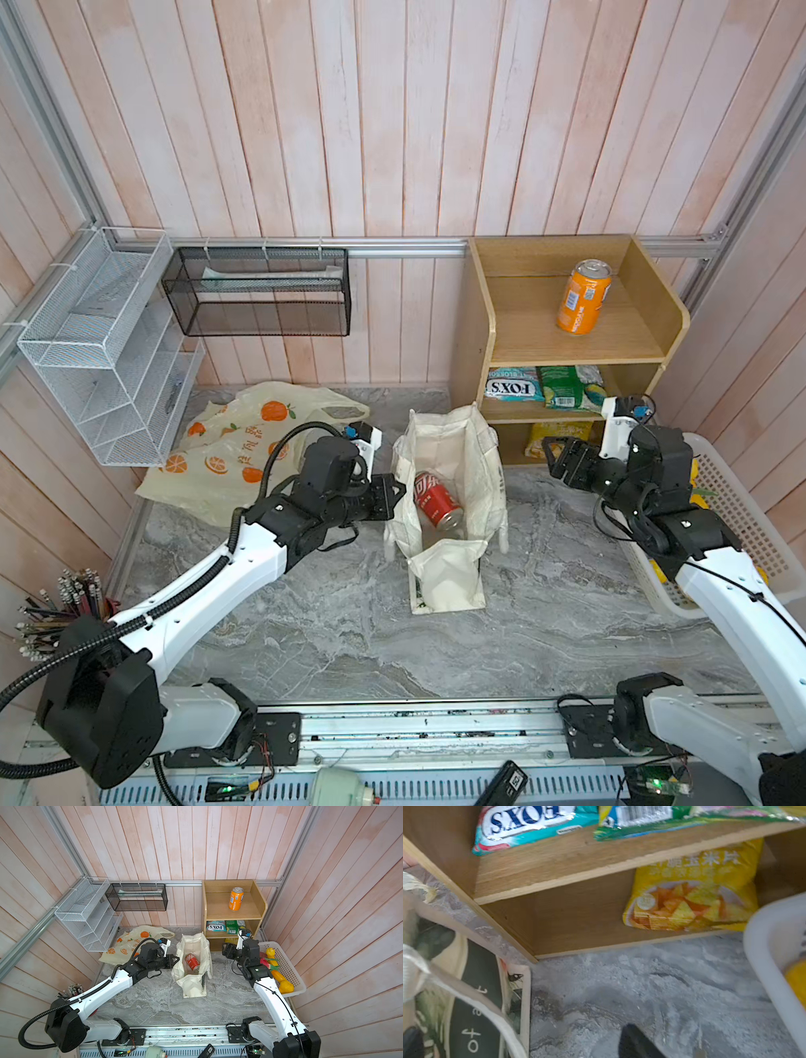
Of point (x=785, y=912) and point (x=562, y=1048), the more distant from the viewpoint is point (x=562, y=1048).
Looking at point (x=558, y=909) and point (x=729, y=990), the one further back is point (x=558, y=909).
The camera is separated from point (x=587, y=825) by 23.9 cm.
